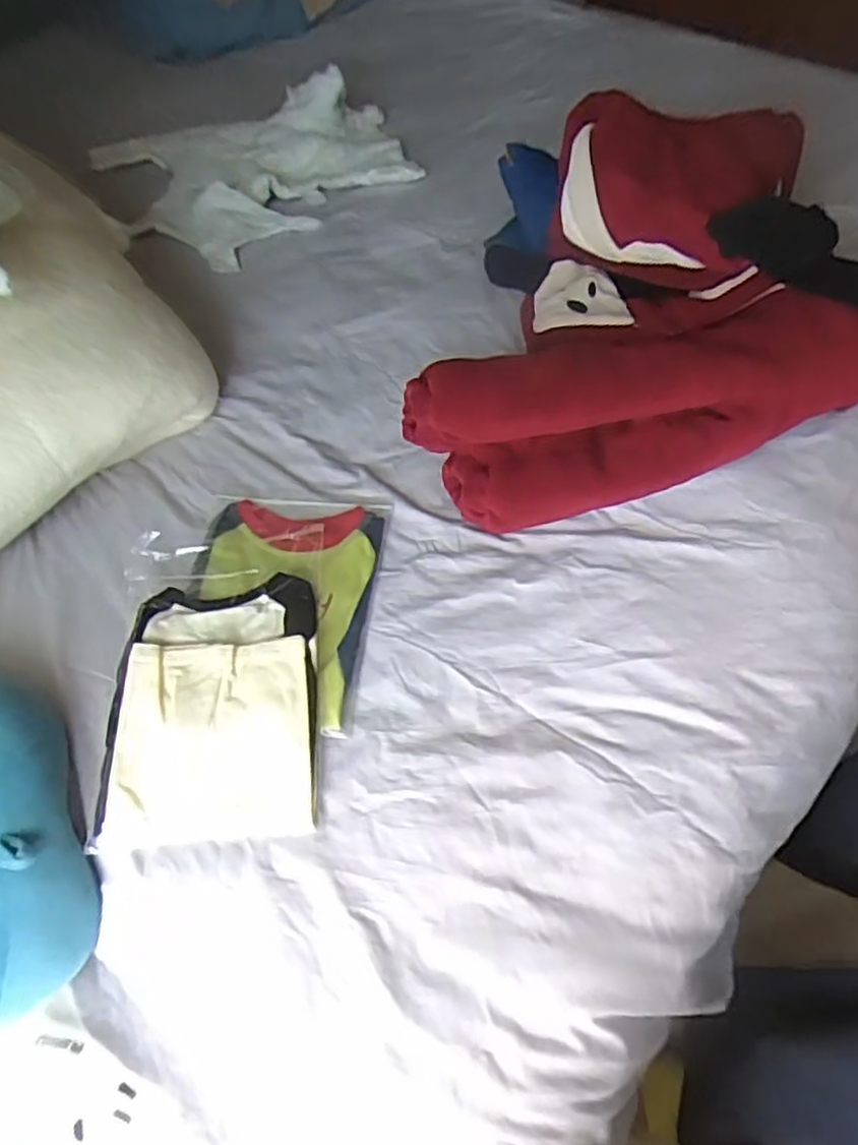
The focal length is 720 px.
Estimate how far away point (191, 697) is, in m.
0.689
